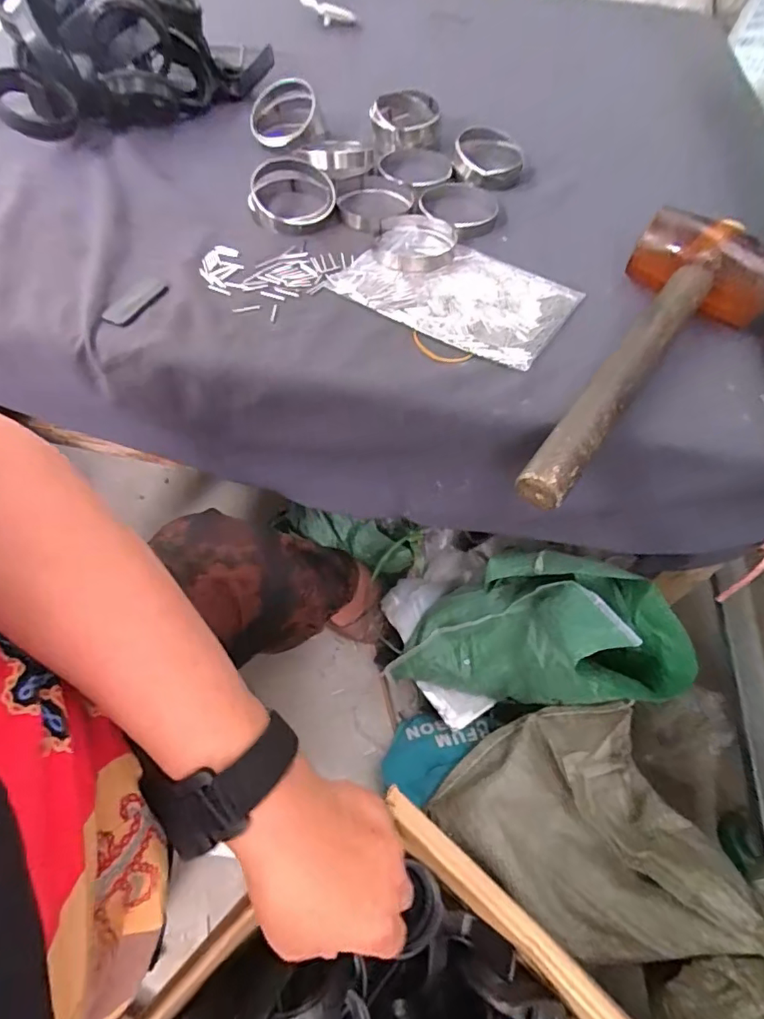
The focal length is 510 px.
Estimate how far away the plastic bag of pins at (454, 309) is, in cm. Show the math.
Edge pixels: (358, 257), (555, 335)
Physical span ≈ 16.8 cm
Apparent span = √((555 − 358)² + (335 − 257)²) = 212 px
Depth = focal length × physical span ÷ apparent span = 510 × 16.8 ÷ 212 = 40.4 cm
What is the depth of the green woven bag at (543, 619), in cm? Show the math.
Edge pixels: (389, 666), (697, 664)
Physical span ≈ 32.0 cm
Apparent span = √((697 − 389)² + (666 − 664)²) = 308 px
Depth = focal length × physical span ÷ apparent span = 510 × 32.0 ÷ 308 = 53.0 cm
